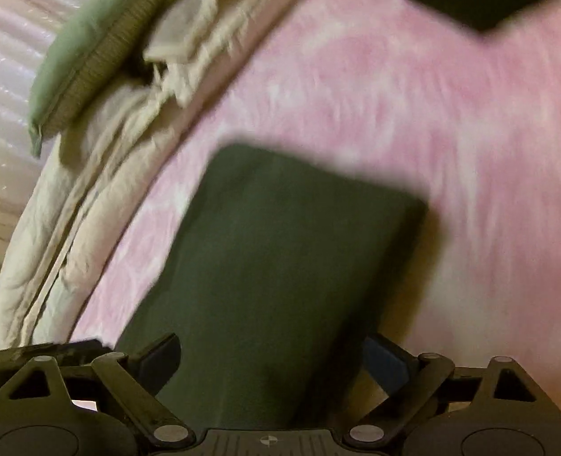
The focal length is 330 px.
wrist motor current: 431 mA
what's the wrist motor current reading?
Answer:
The wrist motor current is 431 mA.
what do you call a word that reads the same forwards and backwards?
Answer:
a palindrome
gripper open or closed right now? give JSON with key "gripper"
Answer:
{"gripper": "open"}
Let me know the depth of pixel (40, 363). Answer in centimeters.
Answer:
About 6.9 centimetres.
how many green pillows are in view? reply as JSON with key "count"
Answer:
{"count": 1}
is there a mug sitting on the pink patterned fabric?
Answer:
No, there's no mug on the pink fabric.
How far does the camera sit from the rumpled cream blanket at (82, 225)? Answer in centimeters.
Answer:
The rumpled cream blanket at (82, 225) sits about 51.2 centimetres away.
